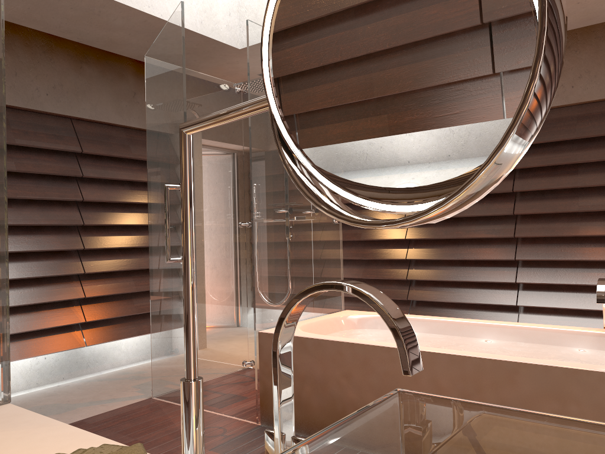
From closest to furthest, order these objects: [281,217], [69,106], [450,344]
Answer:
[450,344] < [281,217] < [69,106]

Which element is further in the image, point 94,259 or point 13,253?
point 94,259

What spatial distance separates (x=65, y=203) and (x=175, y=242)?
1.76 meters

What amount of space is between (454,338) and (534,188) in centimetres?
192

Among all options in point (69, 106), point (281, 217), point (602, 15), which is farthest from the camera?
point (69, 106)

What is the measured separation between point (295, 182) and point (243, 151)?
12.5ft

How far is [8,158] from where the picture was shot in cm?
370

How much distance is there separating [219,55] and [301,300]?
4.07 meters

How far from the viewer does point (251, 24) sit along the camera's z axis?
2889mm

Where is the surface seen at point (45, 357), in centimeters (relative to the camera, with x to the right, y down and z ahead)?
(-196, 99, 399)

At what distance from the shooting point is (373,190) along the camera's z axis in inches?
12.7

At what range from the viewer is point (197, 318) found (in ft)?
12.0

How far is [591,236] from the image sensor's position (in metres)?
4.09

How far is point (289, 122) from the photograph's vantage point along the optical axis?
34 cm

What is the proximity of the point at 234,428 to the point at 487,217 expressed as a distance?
2.91m

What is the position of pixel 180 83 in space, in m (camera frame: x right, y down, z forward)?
(-0.62, -0.73, 2.65)

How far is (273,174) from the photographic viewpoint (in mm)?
2994

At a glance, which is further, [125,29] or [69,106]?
[69,106]

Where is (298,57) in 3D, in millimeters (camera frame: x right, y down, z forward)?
(-2, -103, 318)

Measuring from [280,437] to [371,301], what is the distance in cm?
19

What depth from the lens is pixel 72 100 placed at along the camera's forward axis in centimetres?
413

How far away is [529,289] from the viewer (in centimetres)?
434

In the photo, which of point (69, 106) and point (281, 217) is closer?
point (281, 217)
